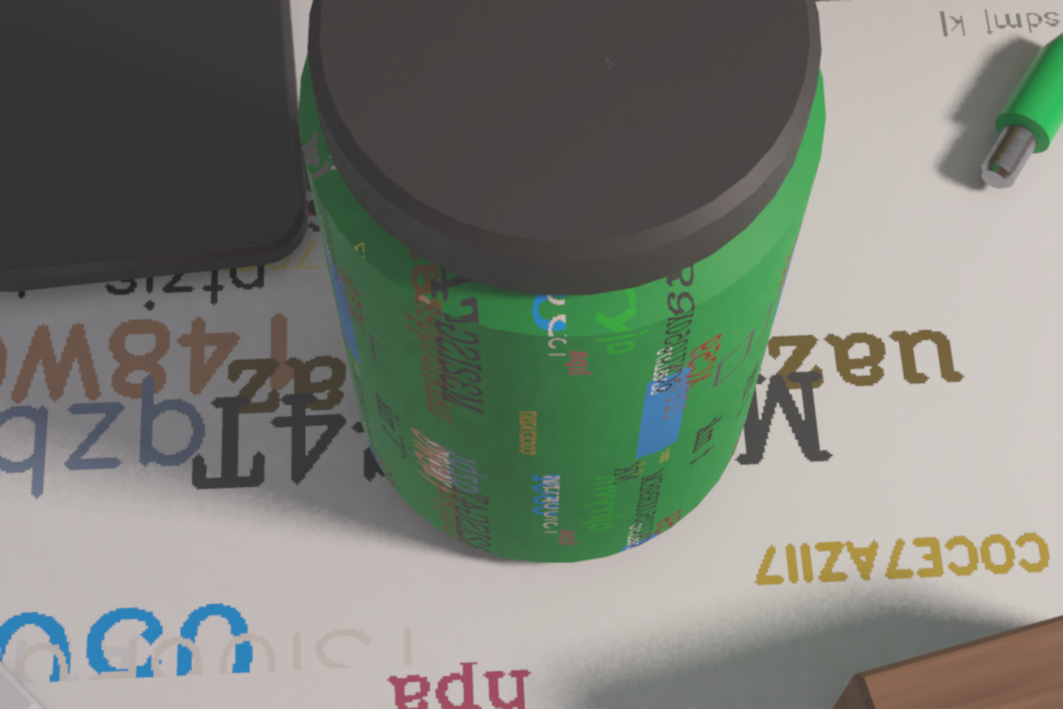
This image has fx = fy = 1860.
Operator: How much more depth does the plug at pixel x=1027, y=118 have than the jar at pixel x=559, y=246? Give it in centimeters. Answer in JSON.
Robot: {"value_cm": 15.0}
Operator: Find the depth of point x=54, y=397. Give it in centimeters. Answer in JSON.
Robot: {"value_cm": 39.3}
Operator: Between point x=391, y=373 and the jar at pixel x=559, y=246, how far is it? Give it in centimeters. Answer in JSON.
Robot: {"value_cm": 6.5}
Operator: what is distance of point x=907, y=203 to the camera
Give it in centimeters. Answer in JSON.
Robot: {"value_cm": 41.2}
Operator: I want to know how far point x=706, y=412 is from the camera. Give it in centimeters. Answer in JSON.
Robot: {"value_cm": 32.4}
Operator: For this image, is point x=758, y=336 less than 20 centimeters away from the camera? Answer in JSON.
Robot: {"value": false}
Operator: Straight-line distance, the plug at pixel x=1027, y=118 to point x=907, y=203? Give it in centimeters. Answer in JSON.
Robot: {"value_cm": 3.2}
